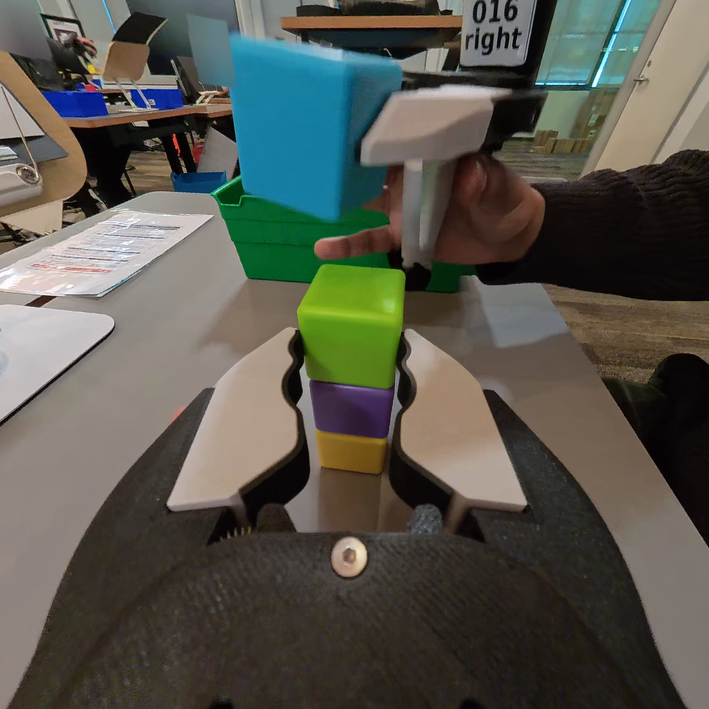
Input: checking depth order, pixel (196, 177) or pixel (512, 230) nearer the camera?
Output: pixel (512, 230)
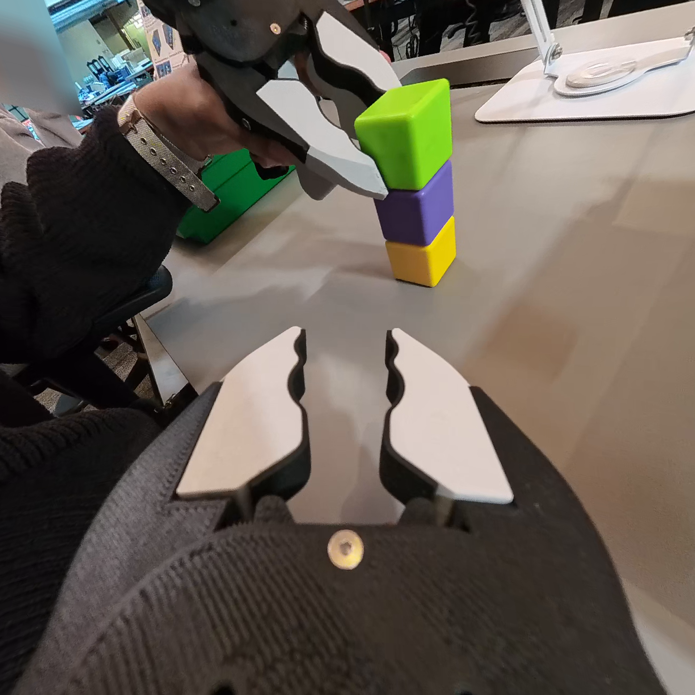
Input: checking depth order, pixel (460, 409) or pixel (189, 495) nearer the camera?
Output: pixel (189, 495)
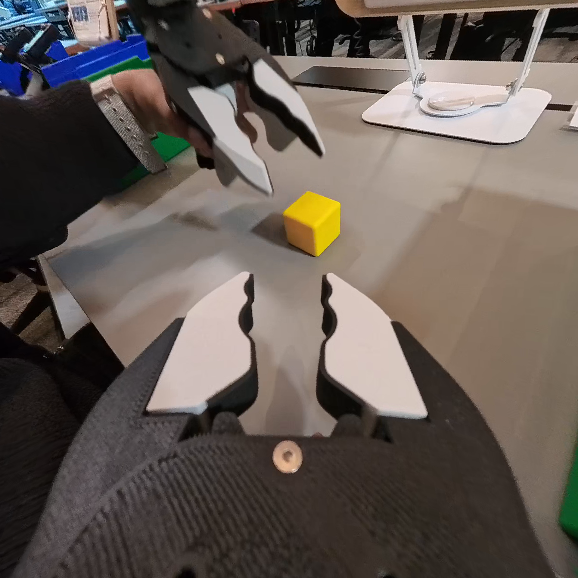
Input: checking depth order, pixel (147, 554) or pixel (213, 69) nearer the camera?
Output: pixel (147, 554)
